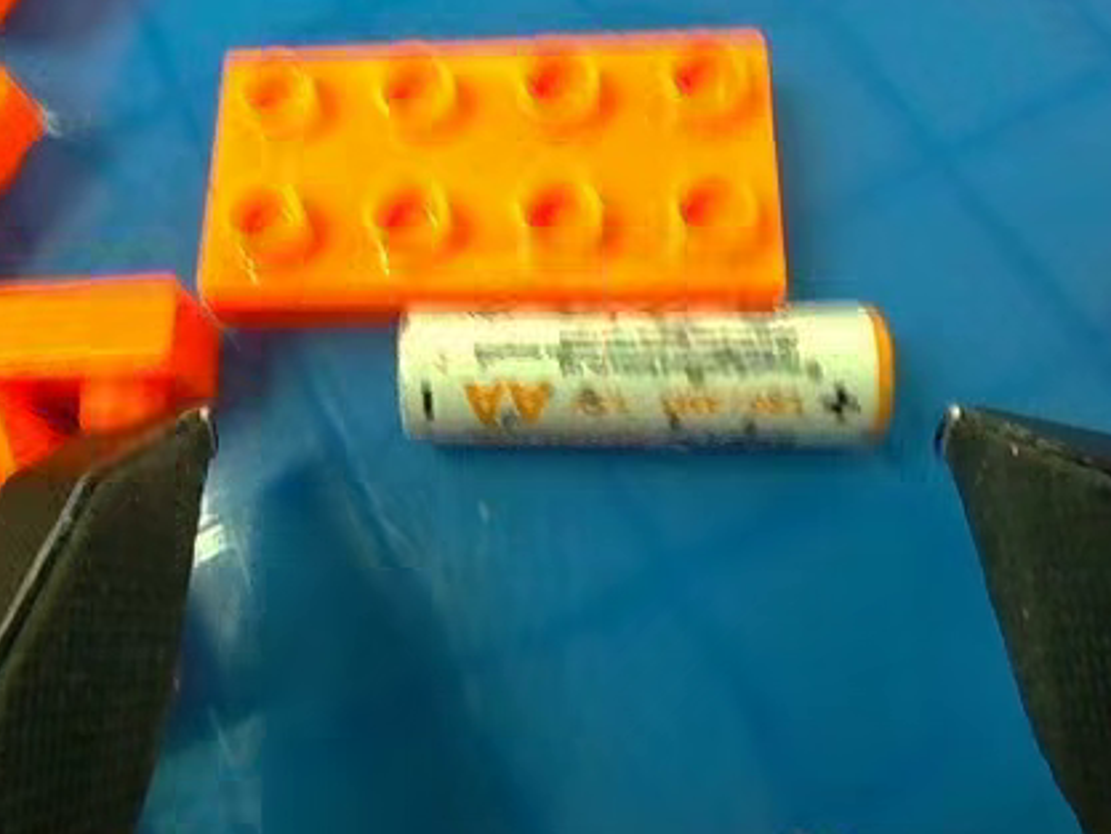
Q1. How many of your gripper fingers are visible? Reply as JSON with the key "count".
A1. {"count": 2}

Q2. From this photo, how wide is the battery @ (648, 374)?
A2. Close to 1.4 cm.

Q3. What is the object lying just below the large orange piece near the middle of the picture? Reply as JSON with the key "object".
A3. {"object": "AA battery"}

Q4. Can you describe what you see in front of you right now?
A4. I see a white AA battery with an orange end lying on a blue surface, right next to a large orange toy brick with studs on top. More orange pieces are partly in view at the left edge. My dark gripper fingers reach in from the left and right.

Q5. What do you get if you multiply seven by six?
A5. Seven multiplied by six is 42.

